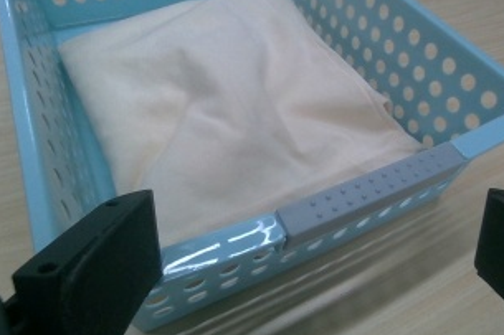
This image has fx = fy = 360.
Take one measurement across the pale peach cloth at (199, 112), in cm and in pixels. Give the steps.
Physical size ≈ 16.6 cm
Opposite edges: (104, 150), (341, 57)
Size in the image = sqrt((341 - 104)^2 + (150 - 57)^2) = 255 px
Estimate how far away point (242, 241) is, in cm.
10.8
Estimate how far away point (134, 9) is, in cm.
31.1
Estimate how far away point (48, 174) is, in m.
0.120
